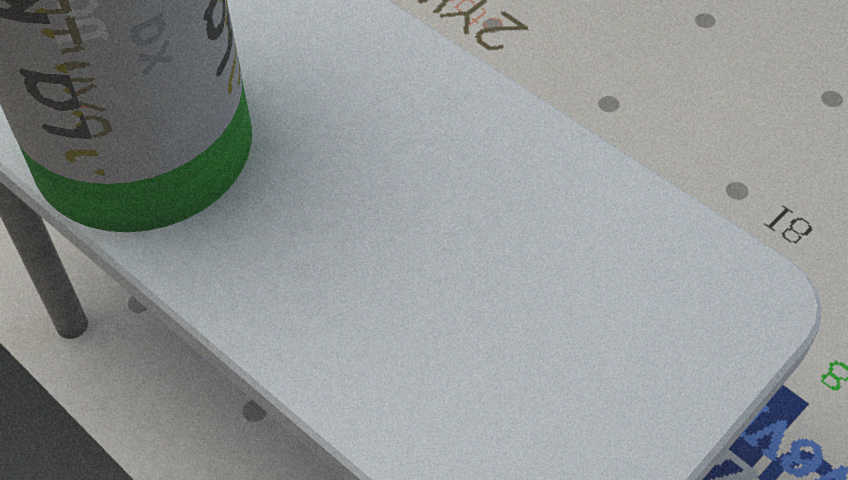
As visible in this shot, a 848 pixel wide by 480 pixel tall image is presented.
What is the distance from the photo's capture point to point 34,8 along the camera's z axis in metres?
0.192

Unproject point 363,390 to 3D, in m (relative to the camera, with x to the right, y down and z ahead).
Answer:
(-0.010, 0.026, 0.220)

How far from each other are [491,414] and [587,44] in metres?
0.204

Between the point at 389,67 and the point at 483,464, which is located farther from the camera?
the point at 389,67

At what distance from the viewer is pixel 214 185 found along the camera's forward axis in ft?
0.786

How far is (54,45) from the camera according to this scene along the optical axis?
7.80 inches

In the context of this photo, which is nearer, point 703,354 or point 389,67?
point 703,354

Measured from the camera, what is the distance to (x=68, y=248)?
356 mm

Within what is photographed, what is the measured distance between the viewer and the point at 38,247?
1.005 feet

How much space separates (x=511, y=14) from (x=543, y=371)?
0.672 feet

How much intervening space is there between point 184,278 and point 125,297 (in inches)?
4.72

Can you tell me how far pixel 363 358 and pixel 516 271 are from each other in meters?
0.032

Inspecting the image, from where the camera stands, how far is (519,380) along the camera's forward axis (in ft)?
0.722

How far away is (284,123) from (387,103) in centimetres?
2.1

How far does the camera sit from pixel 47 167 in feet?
0.749

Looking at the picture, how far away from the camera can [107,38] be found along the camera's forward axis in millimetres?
199

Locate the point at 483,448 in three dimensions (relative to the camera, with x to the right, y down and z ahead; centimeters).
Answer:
(1.0, 3.4, 21.3)

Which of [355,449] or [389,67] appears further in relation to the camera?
[389,67]

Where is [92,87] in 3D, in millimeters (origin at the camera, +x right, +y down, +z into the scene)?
(-53, -24, 206)

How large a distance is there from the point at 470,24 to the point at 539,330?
0.638ft

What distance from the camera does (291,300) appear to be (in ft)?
0.755
